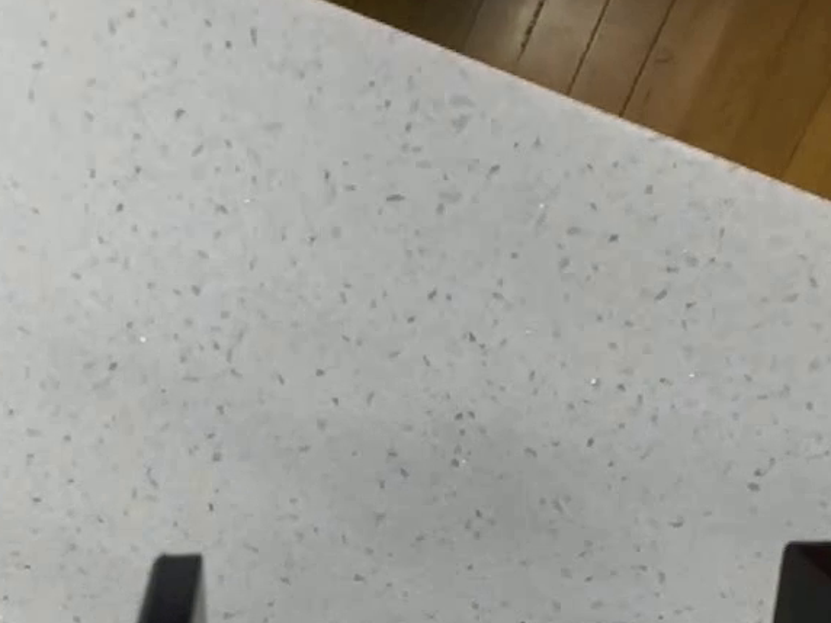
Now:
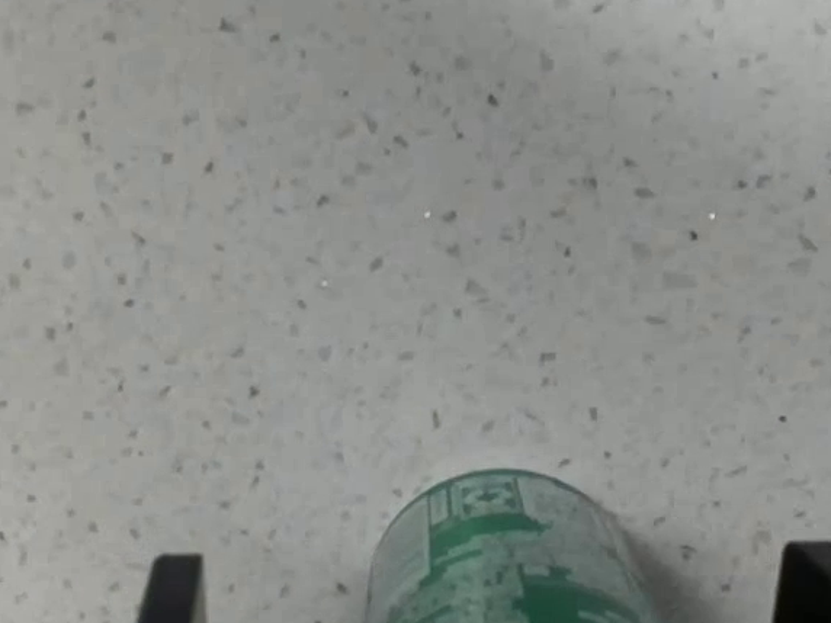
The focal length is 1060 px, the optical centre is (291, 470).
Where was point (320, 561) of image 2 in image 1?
out of view
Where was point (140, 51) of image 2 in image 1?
[304, 589]
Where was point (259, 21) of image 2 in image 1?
[379, 577]
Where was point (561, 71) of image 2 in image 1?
[566, 611]
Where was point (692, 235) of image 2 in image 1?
out of view
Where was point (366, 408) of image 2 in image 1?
out of view
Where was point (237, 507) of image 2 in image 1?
out of view
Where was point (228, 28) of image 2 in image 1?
[360, 579]
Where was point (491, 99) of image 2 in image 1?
out of view
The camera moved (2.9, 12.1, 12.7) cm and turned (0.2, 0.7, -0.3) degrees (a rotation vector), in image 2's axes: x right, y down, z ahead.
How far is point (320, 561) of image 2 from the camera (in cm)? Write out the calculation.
Same point in image 1: out of view, so can't triangulate
Depth by eye ≈ 24.0 cm
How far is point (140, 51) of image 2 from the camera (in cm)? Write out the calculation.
Same point in image 1: (304, 589)
Lens distortion: small
Corrected for the turn = (304, 589) rotated by (-0.2, -0.7, 0.3) degrees = (290, 593)
Shift in y = 593 - 51 = 542 px
Pixels from centre = 593 - 470 = 123 px
Depth = (focal length * move down - pixels from centre * move ahead) / shift = (1060 * 12.1 - 123 * 12.7) / 542 = (12826 - 1562.1) / 542 = 11263.9 / 542 = 20.8 cm
